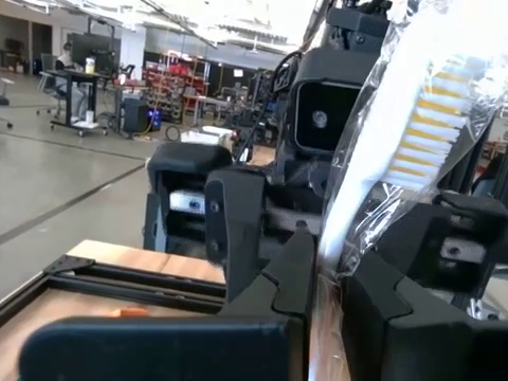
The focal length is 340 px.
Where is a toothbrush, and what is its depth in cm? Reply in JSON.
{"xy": [399, 159], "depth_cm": 8.7}
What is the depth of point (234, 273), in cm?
14.3
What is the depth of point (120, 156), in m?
4.724
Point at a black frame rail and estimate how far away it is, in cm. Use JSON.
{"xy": [74, 274], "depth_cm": 60.4}
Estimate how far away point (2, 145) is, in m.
4.071
